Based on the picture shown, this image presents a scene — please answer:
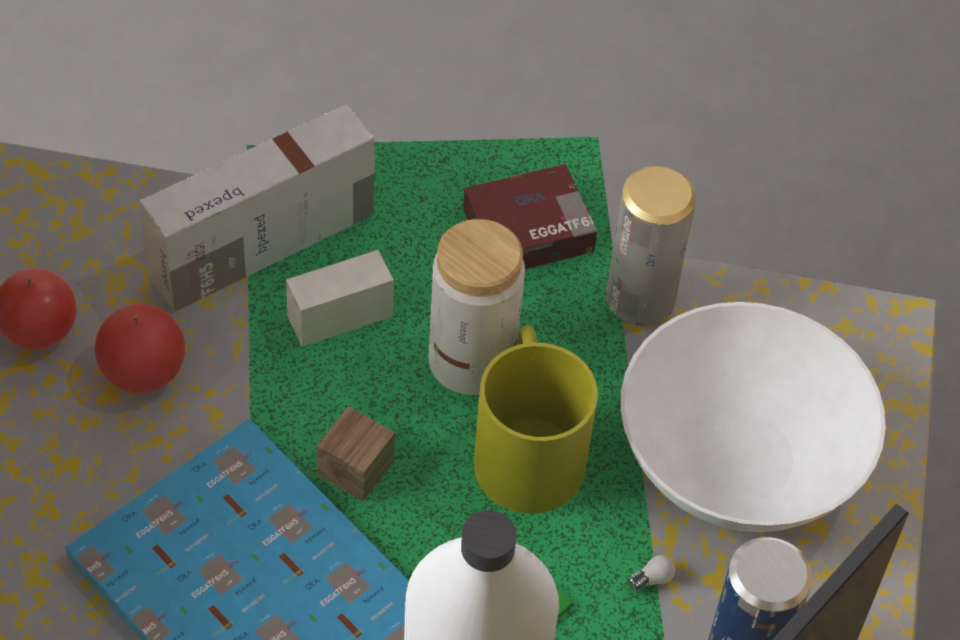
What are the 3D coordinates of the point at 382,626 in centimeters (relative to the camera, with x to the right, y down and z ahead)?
(-6.6, 20.8, 149.2)

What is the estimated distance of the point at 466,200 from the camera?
1704mm

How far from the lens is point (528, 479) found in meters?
1.53

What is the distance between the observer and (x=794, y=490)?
62.28 inches

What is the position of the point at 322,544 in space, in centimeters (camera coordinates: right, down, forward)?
(-10.9, 15.6, 152.6)

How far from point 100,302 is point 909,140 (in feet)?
4.58

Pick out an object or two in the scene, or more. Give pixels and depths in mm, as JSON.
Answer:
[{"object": "box", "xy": [258, 207], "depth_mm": 1618}, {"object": "block", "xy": [339, 298], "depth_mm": 1612}]

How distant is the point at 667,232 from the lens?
1.57m

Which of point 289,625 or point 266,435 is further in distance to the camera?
point 266,435

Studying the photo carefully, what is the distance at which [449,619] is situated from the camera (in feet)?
4.03

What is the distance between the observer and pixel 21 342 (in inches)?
62.99

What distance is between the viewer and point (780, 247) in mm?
2655

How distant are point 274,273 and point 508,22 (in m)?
1.23

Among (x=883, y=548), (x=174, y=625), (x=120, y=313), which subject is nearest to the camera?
(x=883, y=548)

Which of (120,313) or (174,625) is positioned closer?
(174,625)

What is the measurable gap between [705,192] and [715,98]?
155mm

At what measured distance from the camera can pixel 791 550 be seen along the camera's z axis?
1.41 m

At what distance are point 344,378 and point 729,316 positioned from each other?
0.29m
